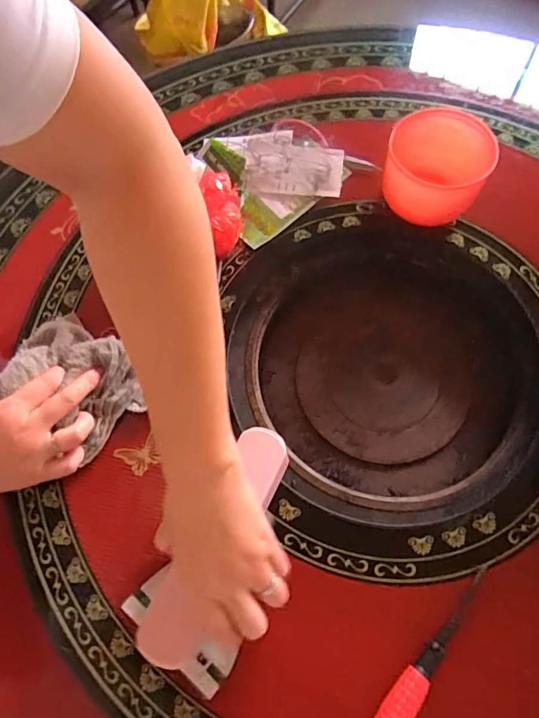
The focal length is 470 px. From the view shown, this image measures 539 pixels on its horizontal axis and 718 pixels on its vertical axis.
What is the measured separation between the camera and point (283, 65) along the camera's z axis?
705 mm

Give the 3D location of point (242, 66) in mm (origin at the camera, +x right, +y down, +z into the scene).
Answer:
(-40, -446, 703)

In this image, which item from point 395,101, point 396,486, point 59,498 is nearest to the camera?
point 59,498

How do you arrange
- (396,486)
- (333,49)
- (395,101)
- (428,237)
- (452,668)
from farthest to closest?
(333,49)
(395,101)
(428,237)
(396,486)
(452,668)

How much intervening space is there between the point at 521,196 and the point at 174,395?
1.852 ft

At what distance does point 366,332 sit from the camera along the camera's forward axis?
55.2 centimetres

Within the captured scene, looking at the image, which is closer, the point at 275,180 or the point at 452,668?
the point at 452,668

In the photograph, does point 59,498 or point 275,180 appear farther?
point 275,180

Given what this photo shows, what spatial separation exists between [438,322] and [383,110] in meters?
0.305

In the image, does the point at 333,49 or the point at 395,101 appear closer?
the point at 395,101

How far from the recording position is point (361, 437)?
1.694ft

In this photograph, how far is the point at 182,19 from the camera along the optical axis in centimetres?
112.6

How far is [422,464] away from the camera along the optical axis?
0.500 metres

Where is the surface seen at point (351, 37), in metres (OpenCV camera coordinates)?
(0.129, -0.503, 0.720)

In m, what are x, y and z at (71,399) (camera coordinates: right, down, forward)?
(-0.179, 0.036, 0.425)

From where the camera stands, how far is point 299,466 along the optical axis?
1.543ft

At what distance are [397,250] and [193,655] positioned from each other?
460 mm

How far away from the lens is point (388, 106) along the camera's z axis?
0.617 metres

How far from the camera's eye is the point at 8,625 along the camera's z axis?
0.664 m

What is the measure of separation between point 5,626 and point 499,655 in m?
0.634

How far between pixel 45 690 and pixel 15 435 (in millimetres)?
437

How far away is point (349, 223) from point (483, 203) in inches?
9.89

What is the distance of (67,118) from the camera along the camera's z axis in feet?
0.784
